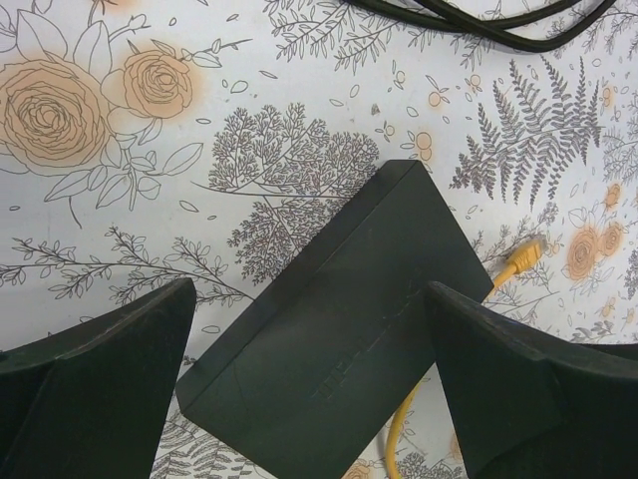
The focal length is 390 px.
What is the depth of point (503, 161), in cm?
25.4
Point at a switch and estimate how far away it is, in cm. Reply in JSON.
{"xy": [339, 329], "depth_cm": 18.3}
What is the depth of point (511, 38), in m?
0.22
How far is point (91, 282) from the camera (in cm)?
15.9
